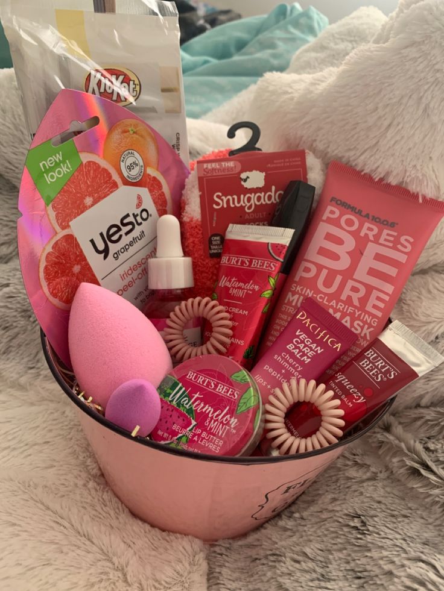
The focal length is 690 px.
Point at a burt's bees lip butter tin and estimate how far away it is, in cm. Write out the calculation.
Location: (210, 408)
Endpoints: (159, 393), (262, 421)
Size in the image = sqrt((262 - 159)**2 + (421 - 393)**2) = 107 px
Physical size ~ 5.7 cm
Distance = focal length * physical size / size in the image = 690 * 5.7 / 107 = 36.8 cm
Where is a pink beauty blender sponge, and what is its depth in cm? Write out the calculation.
Location: (113, 343)
Endpoints: (78, 289), (155, 387)
Size in the image = sqrt((155 - 78)**2 + (387 - 289)**2) = 125 px
Physical size ~ 6.9 cm
Distance = focal length * physical size / size in the image = 690 * 6.9 / 125 = 38.1 cm
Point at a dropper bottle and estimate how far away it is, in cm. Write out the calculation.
Location: (171, 280)
Endpoints: (164, 216), (190, 344)
Size in the image = sqrt((190 - 164)**2 + (344 - 216)**2) = 131 px
Physical size ~ 8.1 cm
Distance = focal length * physical size / size in the image = 690 * 8.1 / 131 = 42.7 cm
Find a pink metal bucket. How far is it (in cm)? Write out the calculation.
Location: (198, 475)
Endpoints: (95, 453), (297, 494)
Size in the image = sqrt((297 - 95)**2 + (494 - 453)**2) = 206 px
Physical size ~ 11.2 cm
Distance = focal length * physical size / size in the image = 690 * 11.2 / 206 = 37.5 cm
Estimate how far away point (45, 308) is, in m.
0.396
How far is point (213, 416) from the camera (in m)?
0.368
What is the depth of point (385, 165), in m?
0.426
